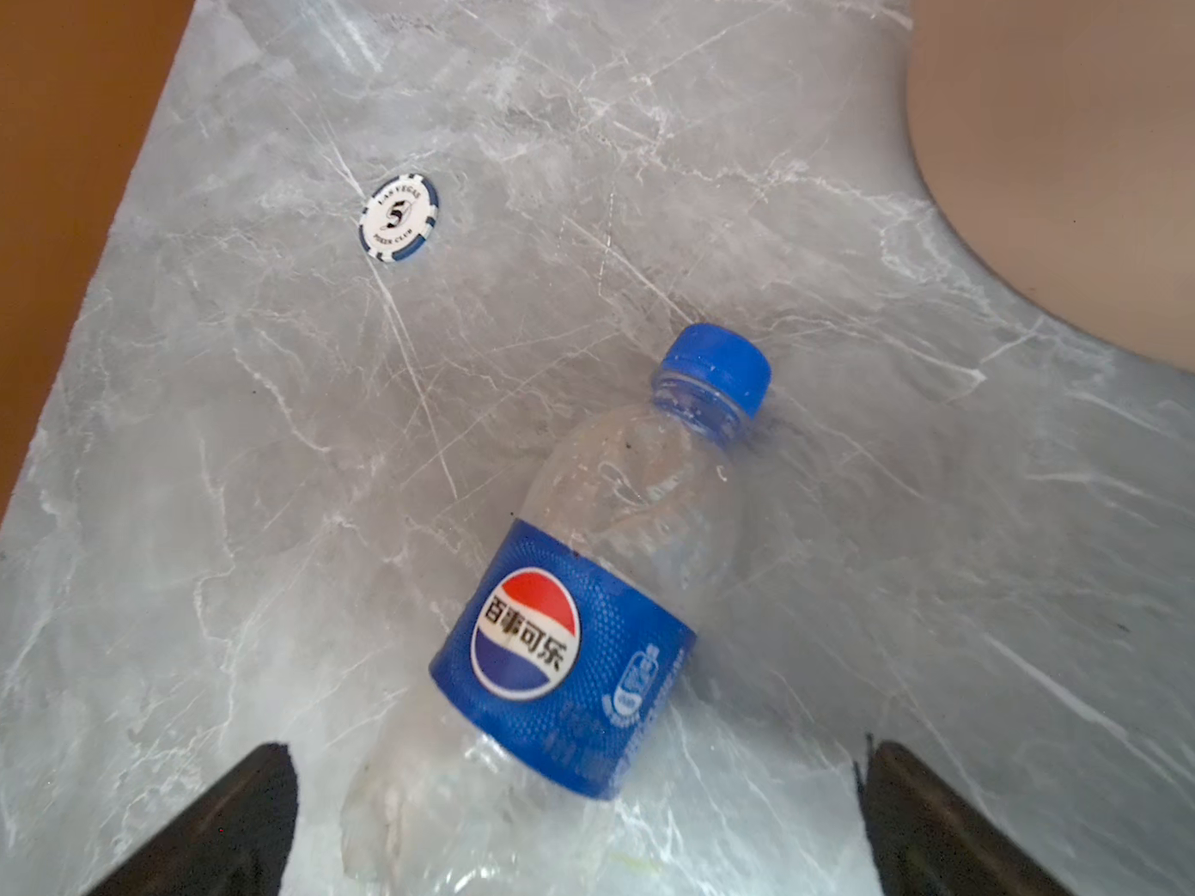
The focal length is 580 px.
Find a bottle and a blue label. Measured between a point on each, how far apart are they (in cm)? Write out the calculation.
Bottle: pixel (622, 485), depth ≈ 14.1 cm
Blue label: pixel (558, 661), depth ≈ 12.7 cm
Gap across the image ≈ 3.8 cm
Depth gap = 14.1 − 12.7 = 1.4 cm
Total distance = √(gap across the image² + depth gap²) = √(3.8² + 1.4²) = 4.0 cm
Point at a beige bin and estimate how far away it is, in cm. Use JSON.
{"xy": [1166, 106], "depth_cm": 9.8}
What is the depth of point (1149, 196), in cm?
11.2
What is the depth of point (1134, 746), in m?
0.133
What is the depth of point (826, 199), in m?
0.192
